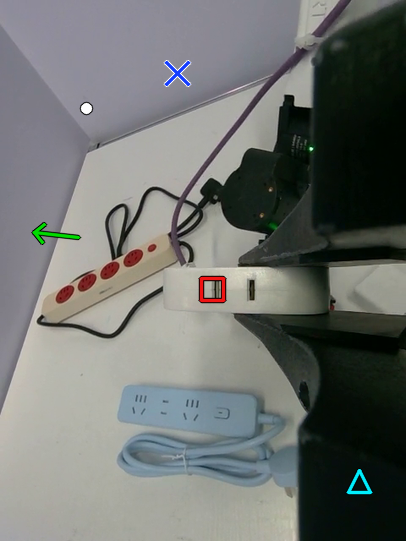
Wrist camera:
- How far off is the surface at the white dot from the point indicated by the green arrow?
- Approx. 15.7 inches
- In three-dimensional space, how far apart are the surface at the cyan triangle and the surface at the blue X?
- Approx. 35.4 inches
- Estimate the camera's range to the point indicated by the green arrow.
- Approx. 25.5 inches
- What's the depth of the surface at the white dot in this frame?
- Approx. 33.4 inches
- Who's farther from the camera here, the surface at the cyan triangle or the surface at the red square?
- The surface at the red square
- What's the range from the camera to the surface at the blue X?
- Approx. 30.7 inches
